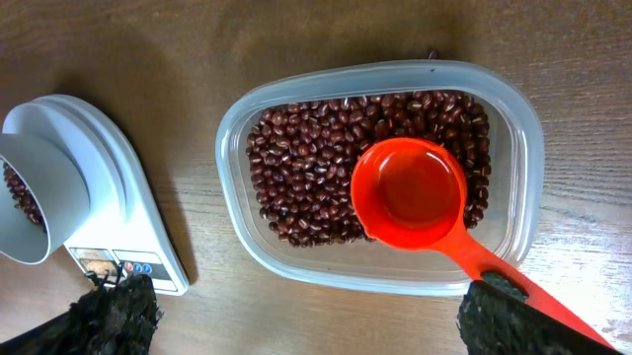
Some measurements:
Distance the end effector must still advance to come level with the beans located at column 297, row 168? 11 cm.
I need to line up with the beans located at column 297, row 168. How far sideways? 1 cm to the left.
